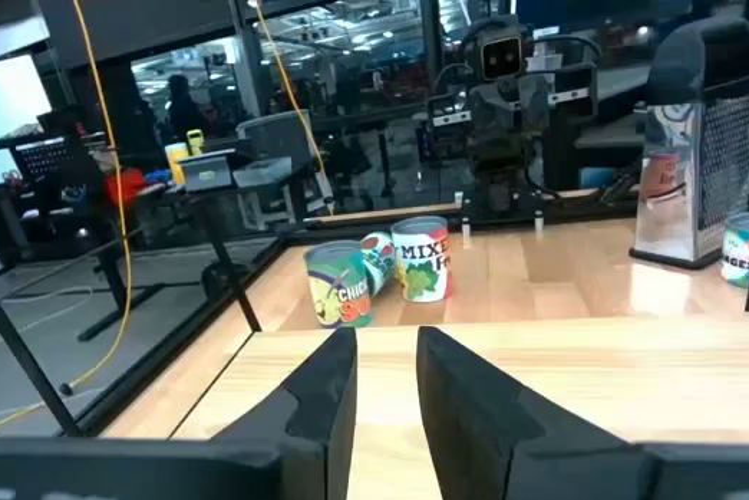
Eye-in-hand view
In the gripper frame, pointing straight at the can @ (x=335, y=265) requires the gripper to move down.
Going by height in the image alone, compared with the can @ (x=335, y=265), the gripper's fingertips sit lower.
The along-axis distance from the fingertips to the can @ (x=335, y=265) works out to 36.3 cm.
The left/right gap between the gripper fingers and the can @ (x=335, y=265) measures 1.8 cm left.
